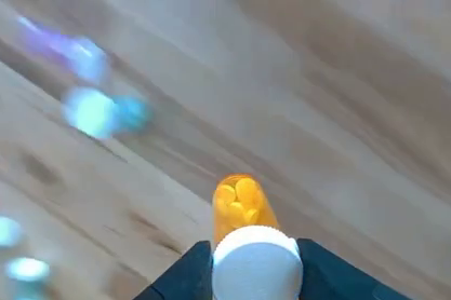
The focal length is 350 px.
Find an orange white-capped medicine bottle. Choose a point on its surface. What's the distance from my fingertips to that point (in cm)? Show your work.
Where the fingertips would meet: pixel (258, 254), depth ≈ 10.9 cm
Orange white-capped medicine bottle: pixel (257, 264), depth ≈ 9.5 cm
Ahead = object depth − fingertip depth = 9.5 − 10.9 = -1.4 cm
Right of the fingertips ≈ -0.1 cm
Down from the fingertips ≈ 0.0 cm
Straight-line distance = √(ahead² + right² + down²) = √((-1.4)² + (-0.1)² + 0.0²) = 1.4 cm
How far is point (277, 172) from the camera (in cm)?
27.5
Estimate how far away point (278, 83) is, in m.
0.262
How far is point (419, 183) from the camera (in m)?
0.253
